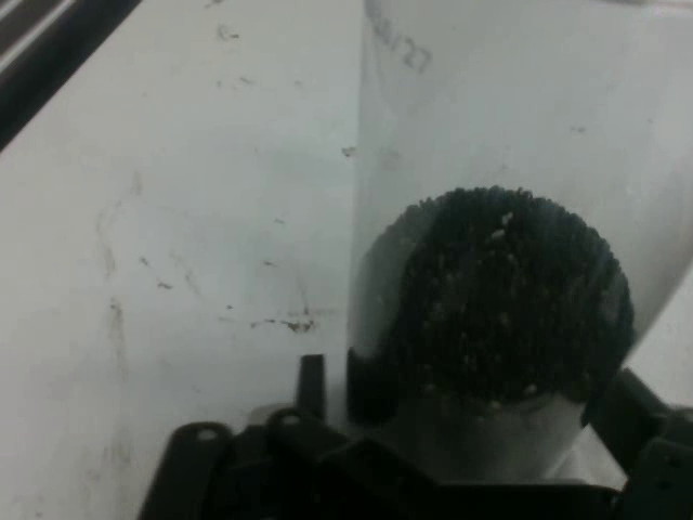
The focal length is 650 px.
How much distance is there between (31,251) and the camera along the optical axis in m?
0.253

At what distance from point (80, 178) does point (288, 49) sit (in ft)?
0.436

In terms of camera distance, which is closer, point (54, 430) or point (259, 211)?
point (54, 430)

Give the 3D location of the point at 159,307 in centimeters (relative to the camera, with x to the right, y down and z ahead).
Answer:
(-6.8, 1.7, 23.8)

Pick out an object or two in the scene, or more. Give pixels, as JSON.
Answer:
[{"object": "jar", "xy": [486, 163]}]

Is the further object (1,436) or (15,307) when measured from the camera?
(15,307)

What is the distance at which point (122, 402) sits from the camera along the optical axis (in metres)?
0.212

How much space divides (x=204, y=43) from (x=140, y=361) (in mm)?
197

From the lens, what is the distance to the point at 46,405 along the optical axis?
0.692 feet

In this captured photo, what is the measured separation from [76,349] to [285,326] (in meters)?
0.071

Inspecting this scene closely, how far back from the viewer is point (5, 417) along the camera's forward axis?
20.8 cm

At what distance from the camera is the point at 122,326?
0.760 feet

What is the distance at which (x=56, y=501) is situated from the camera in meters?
0.191

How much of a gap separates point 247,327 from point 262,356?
1.4cm

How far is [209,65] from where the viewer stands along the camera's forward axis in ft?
1.110

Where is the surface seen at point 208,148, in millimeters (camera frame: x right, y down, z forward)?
(-62, -50, 295)

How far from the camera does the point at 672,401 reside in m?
0.218
